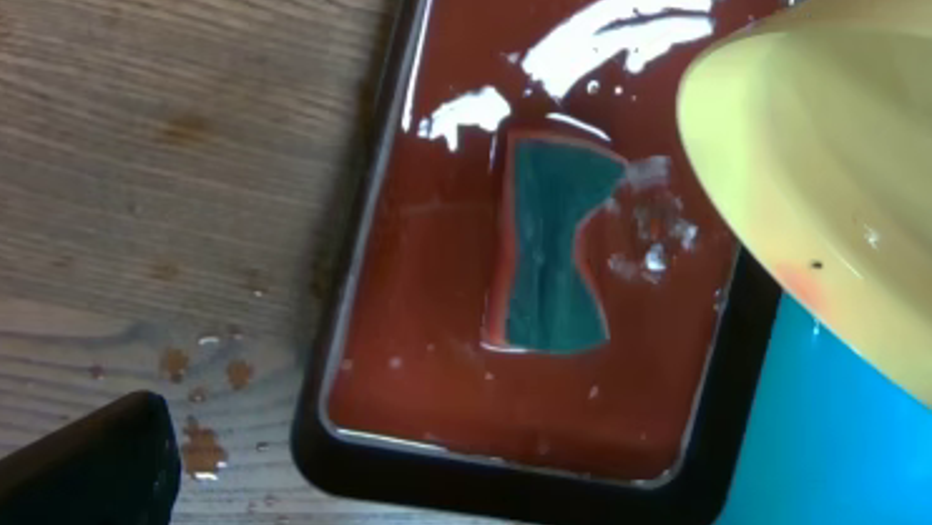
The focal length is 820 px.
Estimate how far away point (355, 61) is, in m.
0.348
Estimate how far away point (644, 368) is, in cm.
38.1
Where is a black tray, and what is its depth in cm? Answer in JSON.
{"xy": [523, 481], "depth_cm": 37.0}
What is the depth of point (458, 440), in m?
0.366
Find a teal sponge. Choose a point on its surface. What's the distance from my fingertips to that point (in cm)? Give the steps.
Where the fingertips would meet: at (565, 439), depth ≈ 9.5 cm
Teal sponge: at (553, 237), depth ≈ 34.6 cm
Forward = object depth - fingertip depth = 34.6 - 9.5 = 25.1 cm
Right of the fingertips ≈ -0.8 cm
Down from the fingertips ≈ 0.3 cm
Total distance = sqrt(forward^2 + right^2 + down^2) = sqrt(25.1^2 + (-0.8)^2 + 0.3^2) = 25.1 cm
